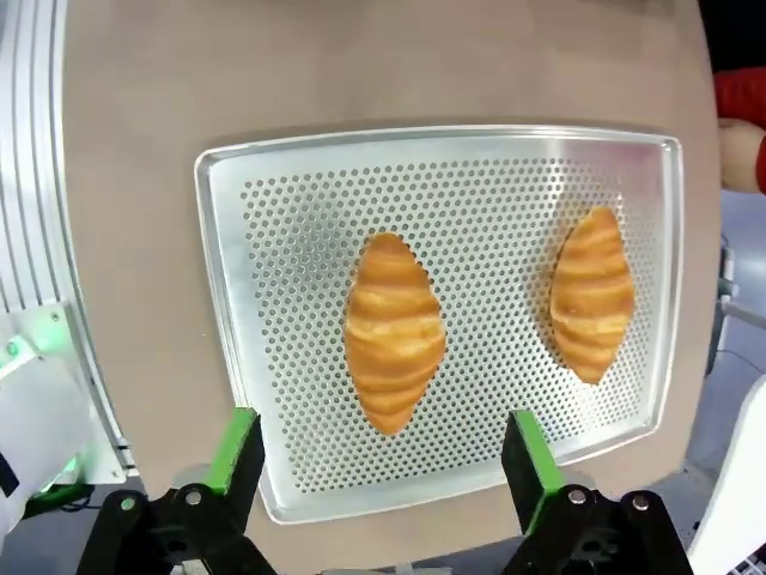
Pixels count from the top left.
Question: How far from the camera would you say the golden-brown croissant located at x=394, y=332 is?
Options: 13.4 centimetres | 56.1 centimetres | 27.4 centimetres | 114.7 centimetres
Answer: 27.4 centimetres

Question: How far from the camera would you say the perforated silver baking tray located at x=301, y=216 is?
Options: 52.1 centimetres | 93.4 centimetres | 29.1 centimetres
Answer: 29.1 centimetres

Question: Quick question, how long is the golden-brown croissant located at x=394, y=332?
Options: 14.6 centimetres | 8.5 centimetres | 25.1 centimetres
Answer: 14.6 centimetres

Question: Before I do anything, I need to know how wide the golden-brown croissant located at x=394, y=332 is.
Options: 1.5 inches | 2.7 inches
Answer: 2.7 inches

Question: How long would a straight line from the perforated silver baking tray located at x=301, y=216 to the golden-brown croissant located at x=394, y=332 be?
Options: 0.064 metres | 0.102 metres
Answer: 0.102 metres

